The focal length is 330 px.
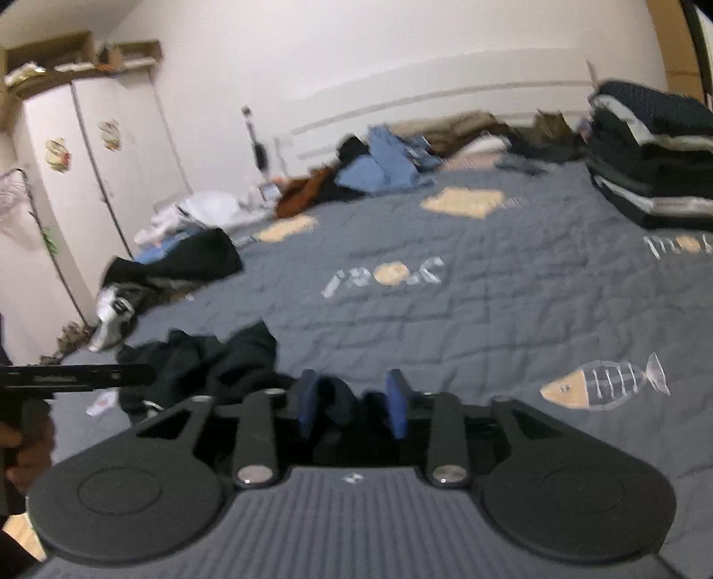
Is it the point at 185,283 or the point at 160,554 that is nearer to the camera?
the point at 160,554

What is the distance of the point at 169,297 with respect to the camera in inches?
30.45

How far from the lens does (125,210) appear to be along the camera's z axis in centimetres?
183.1

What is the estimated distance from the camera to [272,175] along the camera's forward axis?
206.5 centimetres

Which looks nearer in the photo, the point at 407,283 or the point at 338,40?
the point at 407,283

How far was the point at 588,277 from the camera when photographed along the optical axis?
14.56 inches

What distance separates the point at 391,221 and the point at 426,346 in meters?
0.478

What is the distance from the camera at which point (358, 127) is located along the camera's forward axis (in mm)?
1635

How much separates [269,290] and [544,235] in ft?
1.686

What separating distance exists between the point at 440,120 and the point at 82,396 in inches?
61.54

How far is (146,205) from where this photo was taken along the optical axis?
199.8cm

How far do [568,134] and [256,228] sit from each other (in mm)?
1254

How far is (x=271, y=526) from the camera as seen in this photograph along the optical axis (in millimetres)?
44

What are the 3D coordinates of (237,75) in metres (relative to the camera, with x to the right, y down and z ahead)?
(-0.750, -1.469, 1.723)

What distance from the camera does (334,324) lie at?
18.35 inches

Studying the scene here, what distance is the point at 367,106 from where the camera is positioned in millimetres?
1551

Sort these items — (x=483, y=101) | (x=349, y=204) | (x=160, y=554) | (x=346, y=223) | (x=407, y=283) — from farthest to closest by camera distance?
(x=483, y=101), (x=349, y=204), (x=346, y=223), (x=407, y=283), (x=160, y=554)

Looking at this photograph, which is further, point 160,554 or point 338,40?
point 338,40

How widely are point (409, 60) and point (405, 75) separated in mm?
98

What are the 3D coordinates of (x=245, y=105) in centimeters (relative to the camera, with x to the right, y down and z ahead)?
(-70.3, -128.1, 183.5)

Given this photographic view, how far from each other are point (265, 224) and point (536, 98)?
4.560 ft

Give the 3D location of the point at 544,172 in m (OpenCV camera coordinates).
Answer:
(0.580, -0.390, 0.837)

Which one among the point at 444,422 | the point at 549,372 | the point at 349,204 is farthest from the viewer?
the point at 349,204
